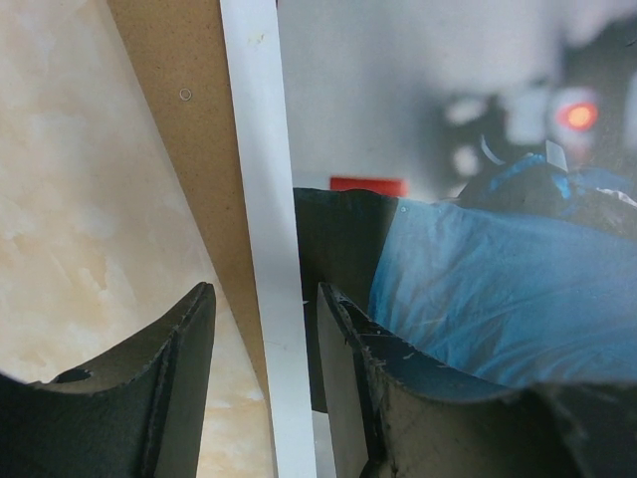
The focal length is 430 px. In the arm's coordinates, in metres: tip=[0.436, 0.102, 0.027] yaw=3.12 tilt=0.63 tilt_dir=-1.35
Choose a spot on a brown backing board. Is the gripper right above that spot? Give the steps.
Brown backing board: at (172, 30)
Spot straight below the gripper: (269, 286)
Offset right in the image ≈ -0.031 m
Offset up in the image ≈ 0.085 m
Image right, in the arm's axes = (cos(yaw), sin(yaw)) = (cos(3.12), sin(3.12)) = (-1.000, 0.022)
Image up, in the arm's axes = (-sin(yaw), cos(yaw)) = (-0.022, -1.000)
Move = offset right × image right + offset up × image up = -0.031 × (-1.000, 0.022) + 0.085 × (-0.022, -1.000) = (0.029, -0.086) m
Target = tip + move = (0.436, 0.102) + (0.029, -0.086) = (0.465, 0.016) m
Distance to move = √(0.029² + (-0.086)²) = 0.091 m
Lined up (within 0.02 m)? 0.091 ≥ 0.02, so no
